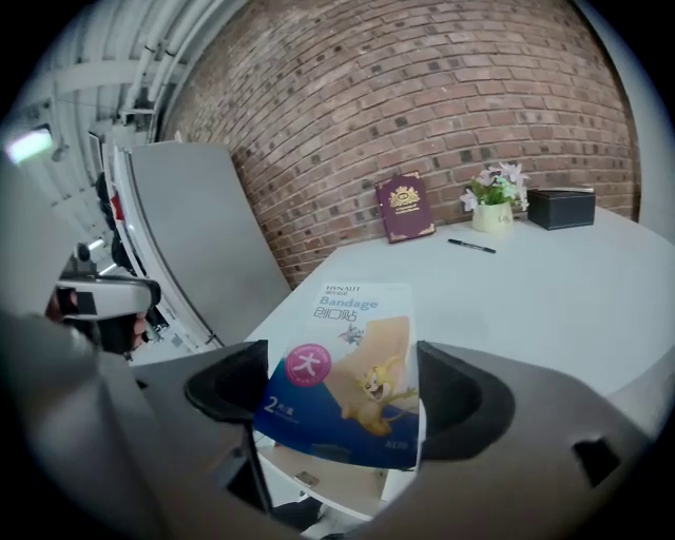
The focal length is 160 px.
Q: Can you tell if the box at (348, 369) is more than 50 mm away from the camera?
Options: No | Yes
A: Yes
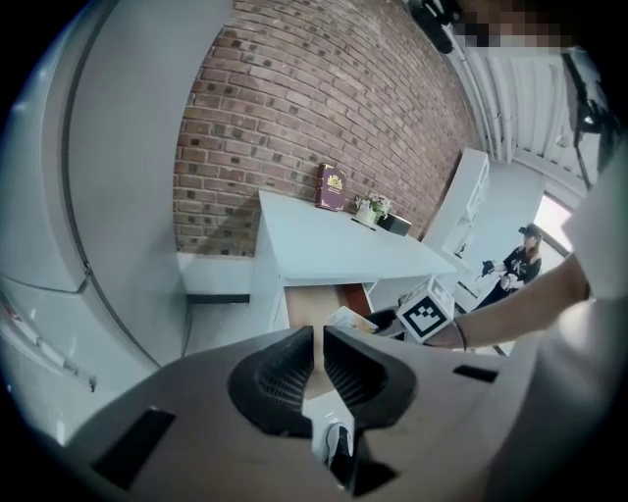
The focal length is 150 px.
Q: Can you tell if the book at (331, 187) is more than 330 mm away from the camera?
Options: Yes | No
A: Yes
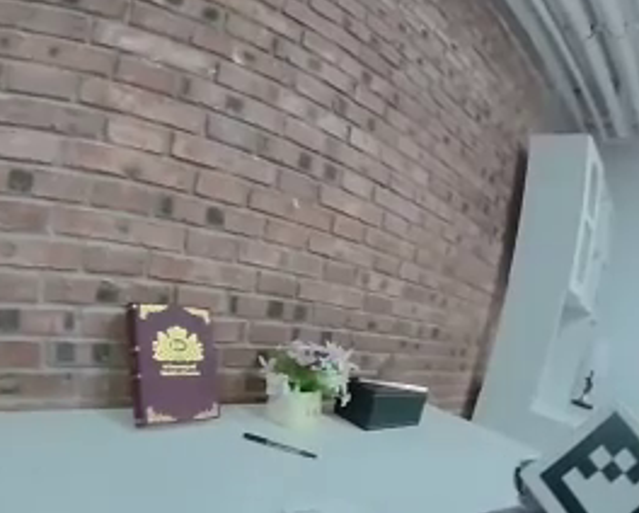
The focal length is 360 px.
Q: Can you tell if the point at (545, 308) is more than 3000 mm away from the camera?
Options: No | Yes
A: No
